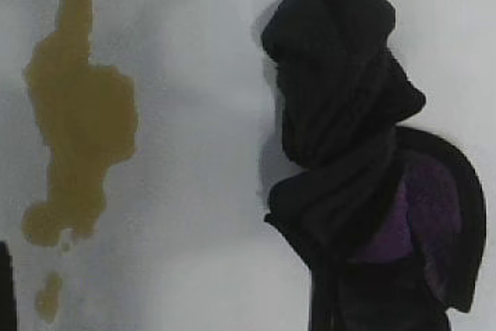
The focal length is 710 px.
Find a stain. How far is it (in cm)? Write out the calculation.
Pixel: (83, 101)
Endpoints: (33, 107), (134, 108)
Size in pixels = sqrt((134 - 33)**2 + (108 - 107)**2) = 101 px
Actual size ~ 4.4 cm
Depth = focal length * actual size / size in pixels = 710 * 4.4 / 101 = 30.9 cm
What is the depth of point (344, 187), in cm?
23.2
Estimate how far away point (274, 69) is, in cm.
27.6
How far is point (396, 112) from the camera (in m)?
0.242
